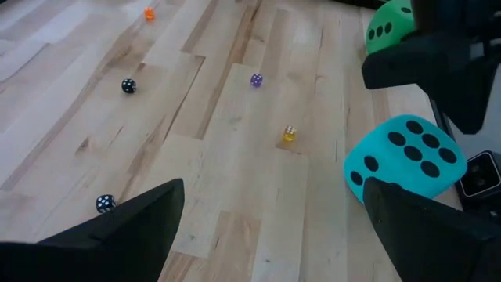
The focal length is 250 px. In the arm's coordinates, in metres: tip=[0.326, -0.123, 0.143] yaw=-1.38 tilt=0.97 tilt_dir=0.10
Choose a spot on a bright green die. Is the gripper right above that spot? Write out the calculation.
Bright green die: at (392, 23)
Going straight down, the gripper lands at: (242, 258)
Offset right in the image ≈ 0.226 m
Offset up in the image ≈ 0.339 m
Image right, in the arm's axes = (cos(yaw), sin(yaw)) = (cos(-1.38), sin(-1.38)) = (0.190, -0.982)
Image up, in the arm's axes = (-sin(yaw), cos(yaw)) = (0.982, 0.190)
Move = offset right * image right + offset up * image up = 0.226 * (0.190, -0.982) + 0.339 * (0.982, 0.190) = (0.376, -0.158) m
Target = tip + move = (0.326, -0.123) + (0.376, -0.158) = (0.702, -0.281) m
Distance to move = sqrt(0.376^2 + (-0.158)^2) = 0.408 m
Lined up (within 0.02 m)? 0.408 >= 0.02, so no
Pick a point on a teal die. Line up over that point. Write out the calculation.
Teal die: at (405, 153)
Going straight down, the gripper lands at: (242, 258)
Offset right in the image ≈ 0.140 m
Offset up in the image ≈ 0.076 m
Image right, in the arm's axes = (cos(yaw), sin(yaw)) = (cos(-1.38), sin(-1.38)) = (0.190, -0.982)
Image up, in the arm's axes = (-sin(yaw), cos(yaw)) = (0.982, 0.190)
Move = offset right * image right + offset up * image up = 0.140 * (0.190, -0.982) + 0.076 * (0.982, 0.190) = (0.101, -0.123) m
Target = tip + move = (0.326, -0.123) + (0.101, -0.123) = (0.427, -0.246) m
Distance to move = sqrt(0.101^2 + (-0.123)^2) = 0.159 m
Lined up to begin with (within 0.02 m)? 0.159 >= 0.02, so no
